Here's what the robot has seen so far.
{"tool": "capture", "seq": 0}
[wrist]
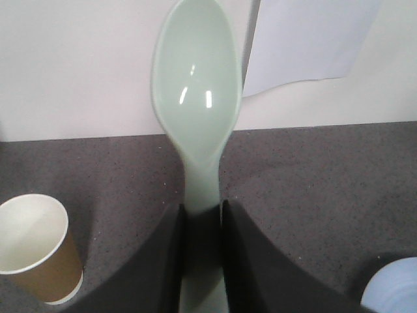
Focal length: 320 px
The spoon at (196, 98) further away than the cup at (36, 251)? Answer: no
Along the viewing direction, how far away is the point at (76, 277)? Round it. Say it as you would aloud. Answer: forty-one centimetres
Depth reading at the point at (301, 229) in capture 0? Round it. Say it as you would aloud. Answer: forty-nine centimetres
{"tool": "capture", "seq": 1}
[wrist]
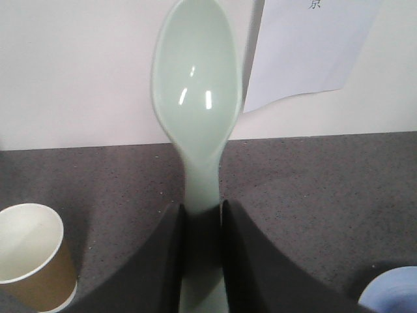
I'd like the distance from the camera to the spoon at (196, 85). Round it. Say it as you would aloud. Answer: thirteen centimetres
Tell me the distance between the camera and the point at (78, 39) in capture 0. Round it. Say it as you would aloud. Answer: forty-eight centimetres
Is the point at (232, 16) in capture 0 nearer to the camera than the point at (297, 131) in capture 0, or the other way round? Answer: the point at (232, 16) in capture 0
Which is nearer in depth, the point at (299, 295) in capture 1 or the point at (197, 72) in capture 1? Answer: the point at (299, 295) in capture 1
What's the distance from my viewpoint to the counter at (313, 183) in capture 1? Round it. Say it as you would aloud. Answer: fifty-six centimetres
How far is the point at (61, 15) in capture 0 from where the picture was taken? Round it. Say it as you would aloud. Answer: forty-five centimetres
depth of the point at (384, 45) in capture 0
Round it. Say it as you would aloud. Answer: fifty-three centimetres
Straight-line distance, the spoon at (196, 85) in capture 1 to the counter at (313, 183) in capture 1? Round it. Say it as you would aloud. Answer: forty-nine centimetres
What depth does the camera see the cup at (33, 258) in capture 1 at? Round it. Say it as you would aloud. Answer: thirty-eight centimetres
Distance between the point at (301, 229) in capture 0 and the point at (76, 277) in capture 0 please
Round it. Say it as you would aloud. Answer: thirty-two centimetres
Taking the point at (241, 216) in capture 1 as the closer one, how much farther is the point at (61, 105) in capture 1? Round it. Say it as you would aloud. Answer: forty-six centimetres
